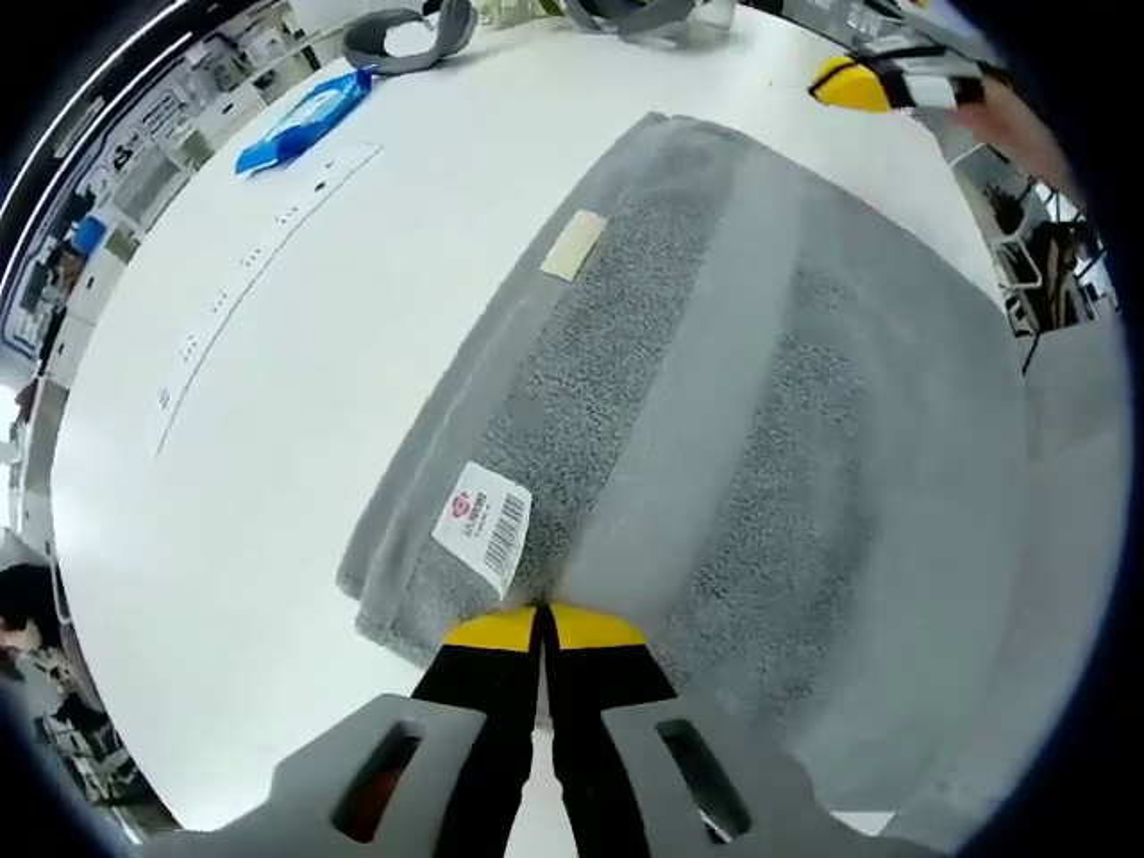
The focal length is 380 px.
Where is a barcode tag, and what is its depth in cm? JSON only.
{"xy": [481, 526], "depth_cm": 12.0}
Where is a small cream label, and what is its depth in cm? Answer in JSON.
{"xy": [572, 245], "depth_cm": 15.9}
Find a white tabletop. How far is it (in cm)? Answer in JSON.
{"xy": [270, 410], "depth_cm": 15.0}
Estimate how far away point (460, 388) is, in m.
0.143
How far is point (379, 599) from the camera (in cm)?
11.9
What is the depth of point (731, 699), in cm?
10.4
